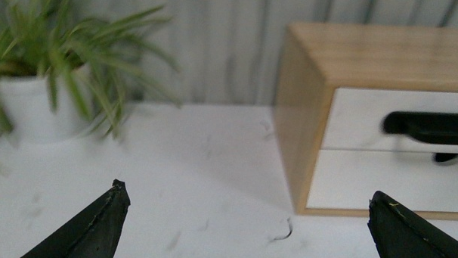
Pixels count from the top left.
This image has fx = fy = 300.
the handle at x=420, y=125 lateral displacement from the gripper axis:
21.3 cm right
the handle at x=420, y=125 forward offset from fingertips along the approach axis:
20.2 cm
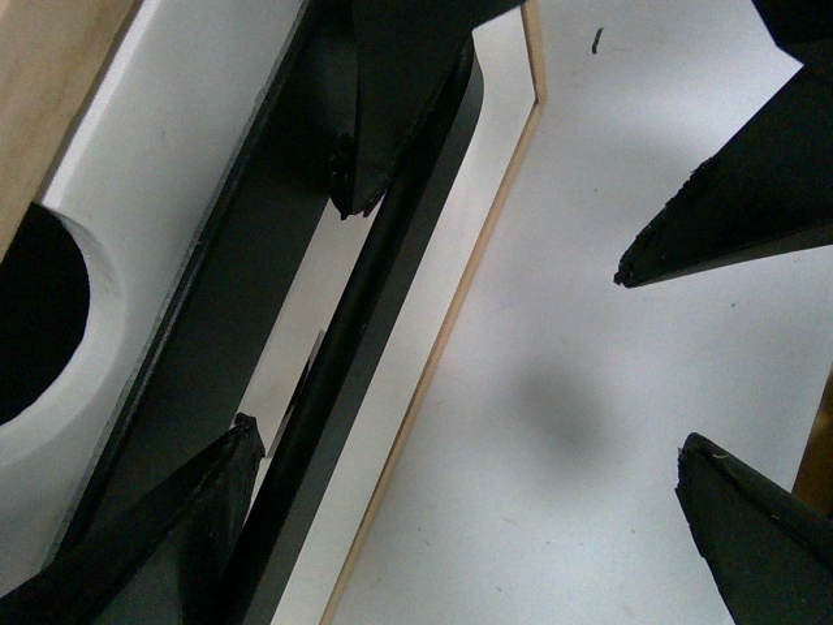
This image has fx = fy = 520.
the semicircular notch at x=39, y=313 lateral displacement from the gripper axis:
7.5 cm left
